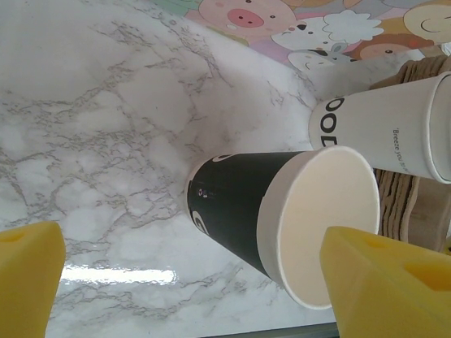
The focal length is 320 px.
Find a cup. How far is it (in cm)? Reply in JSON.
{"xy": [269, 205], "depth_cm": 15.5}
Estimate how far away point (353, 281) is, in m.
0.077
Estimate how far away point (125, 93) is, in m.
0.219
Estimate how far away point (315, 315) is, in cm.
33.9
